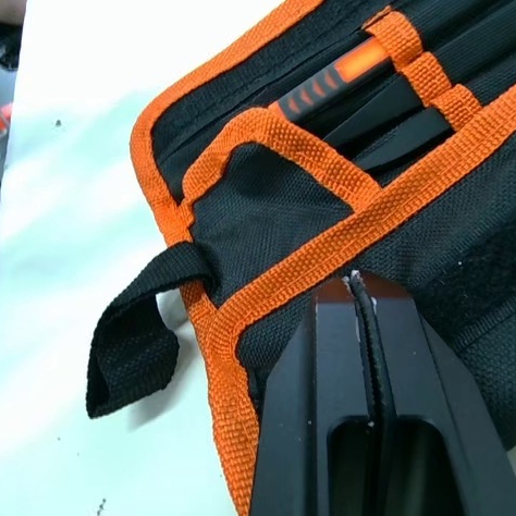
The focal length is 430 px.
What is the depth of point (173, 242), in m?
0.131
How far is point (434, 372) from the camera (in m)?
0.066
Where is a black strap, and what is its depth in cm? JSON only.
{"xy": [133, 356], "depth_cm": 11.0}
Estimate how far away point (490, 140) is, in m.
0.101
